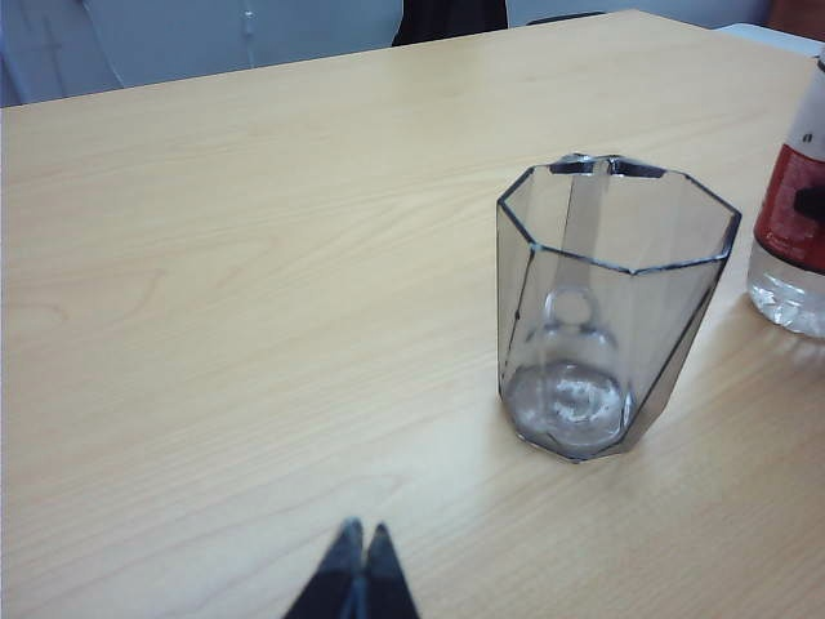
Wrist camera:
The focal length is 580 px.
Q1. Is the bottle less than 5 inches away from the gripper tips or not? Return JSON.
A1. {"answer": false}

